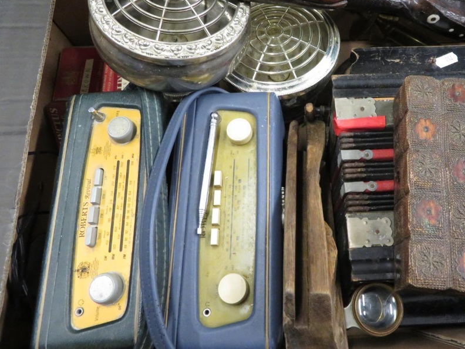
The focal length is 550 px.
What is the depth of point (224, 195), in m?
0.562
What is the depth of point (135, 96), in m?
0.596
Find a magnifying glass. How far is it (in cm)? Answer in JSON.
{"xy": [374, 309], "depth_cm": 56.6}
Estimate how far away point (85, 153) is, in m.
0.573
